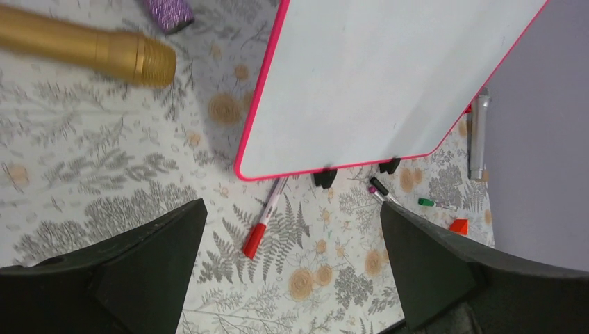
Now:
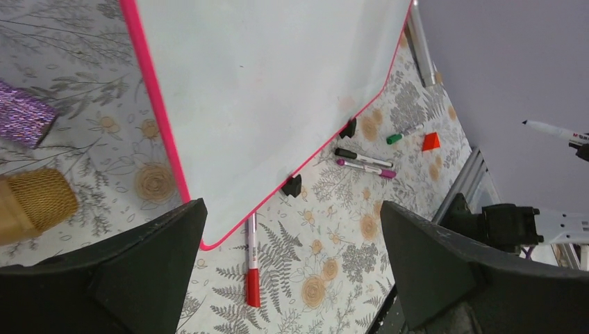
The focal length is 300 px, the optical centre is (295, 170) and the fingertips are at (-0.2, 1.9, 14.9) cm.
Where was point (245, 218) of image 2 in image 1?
[277, 176]
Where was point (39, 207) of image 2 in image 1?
[152, 64]
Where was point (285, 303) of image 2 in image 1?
[272, 275]
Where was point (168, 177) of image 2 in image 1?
[236, 111]
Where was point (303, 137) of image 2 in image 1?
[351, 148]
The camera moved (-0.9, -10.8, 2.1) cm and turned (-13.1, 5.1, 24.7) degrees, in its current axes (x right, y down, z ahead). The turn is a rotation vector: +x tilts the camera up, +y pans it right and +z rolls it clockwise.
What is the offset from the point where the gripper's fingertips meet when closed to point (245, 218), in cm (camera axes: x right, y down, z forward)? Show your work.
Match in image 1: (277, 176)
Lens distortion: small
Corrected for the turn = (277, 176) rotated by (13.1, -5.1, -24.7) degrees = (240, 121)
Disparity in y = 121 − 218 = -97 px
Pixels from centre = 121 − 170 = -49 px
Depth = (focal length × move down − pixels from centre × move ahead) ÷ disparity = (300 × (-10.8) − (-49) × 2.1) ÷ (-97) = (-3240 − (-102.9)) ÷ (-97) = -3137.1 ÷ (-97) = 32.3 cm
Right of the camera = (x − centre x) × depth ÷ focal length = (245 − 295) × 32.3 ÷ 300 = -5.4 cm
Down from the camera = (y − centre y) × depth ÷ focal length = (218 − 170) × 32.3 ÷ 300 = 5.2 cm
Offset = (right, down, depth) − fingertips = (-5.4, 5.2, 32.3) − (-0.2, 1.9, 14.9) = (-5.2, 3.3, 17.4) cm
Would closing now pinch that exact spot? no
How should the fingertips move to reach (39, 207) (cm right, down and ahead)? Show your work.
Match in image 1: (152, 64)
Lens distortion: small
Corrected for the turn = (152, 64) rotated by (13.1, -5.1, -24.7) degrees = (51, 63)
Disparity in y = 63 − 207 = -144 px
Pixels from centre = 63 − 170 = -107 px
Depth = (focal length × move down − pixels from centre × move ahead) ÷ disparity = (300 × (-10.8) − (-107) × 2.1) ÷ (-144) = (-3240 − (-224.7)) ÷ (-144) = -3015.3 ÷ (-144) = 20.9 cm
Right of the camera ≈ -18.1 cm
Down from the camera ≈ 2.7 cm
Offset = (right, down, depth) − fingertips = (-18.1, 2.7, 20.9) − (-0.2, 1.9, 14.9) = (-17.9, 0.8, 6.0) cm
Would closing now pinch that exact spot? no
